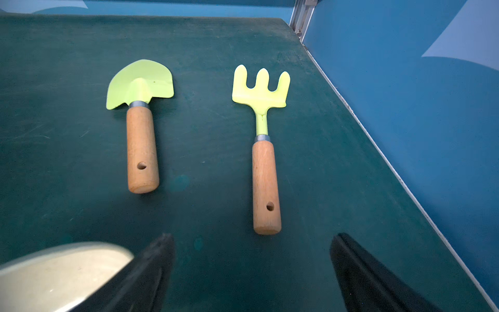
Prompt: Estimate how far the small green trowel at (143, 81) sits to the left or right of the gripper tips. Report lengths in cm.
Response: Left: 13.4 centimeters.

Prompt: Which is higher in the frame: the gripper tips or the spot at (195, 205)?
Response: The spot at (195, 205).

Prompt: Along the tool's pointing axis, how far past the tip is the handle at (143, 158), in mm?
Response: 74 millimeters.

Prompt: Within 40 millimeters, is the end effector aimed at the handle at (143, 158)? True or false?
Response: False.

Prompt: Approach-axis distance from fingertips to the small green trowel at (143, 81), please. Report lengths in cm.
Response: 16.6 centimeters.

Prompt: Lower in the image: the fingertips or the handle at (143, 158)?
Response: The fingertips.

